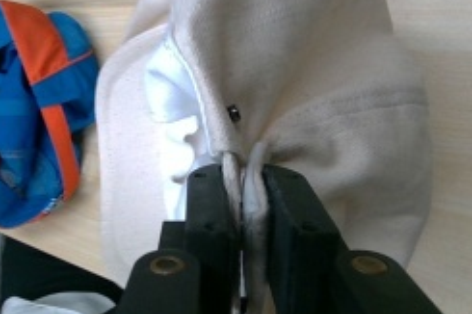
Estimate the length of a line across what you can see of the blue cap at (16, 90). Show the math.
Actual size ≈ 18.3 cm
Opposite edges: (15, 2), (19, 226)
Size in pixels = sqrt((19 - 15)^2 + (226 - 2)^2) = 224 px
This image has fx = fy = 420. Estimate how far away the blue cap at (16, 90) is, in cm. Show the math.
Depth = focal length * actual size / size in pixels = 420 * 18.3 / 224 = 34.3 cm
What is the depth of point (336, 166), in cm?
12.5
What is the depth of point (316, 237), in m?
0.074
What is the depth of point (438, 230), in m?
0.218
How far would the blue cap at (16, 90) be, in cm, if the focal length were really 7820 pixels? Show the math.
Depth = focal length * actual size / size in pixels = 7820 * 18.3 / 224 = 638.9 cm
